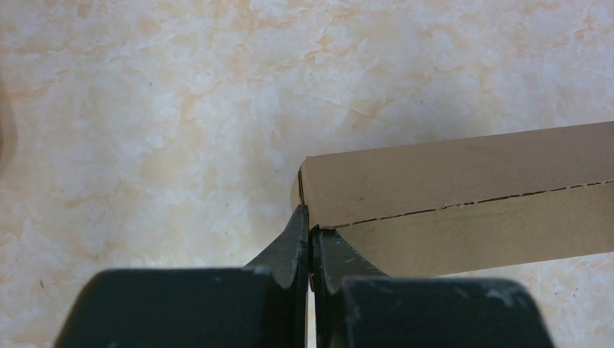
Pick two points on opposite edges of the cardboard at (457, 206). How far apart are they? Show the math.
True size ≈ 7.2 cm
Edges: (450, 140), (465, 270)
Apparent size = √((465 - 450)² + (270 - 140)²) = 131 px
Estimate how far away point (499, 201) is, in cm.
14.4
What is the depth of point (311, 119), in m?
0.353
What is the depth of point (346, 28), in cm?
37.4
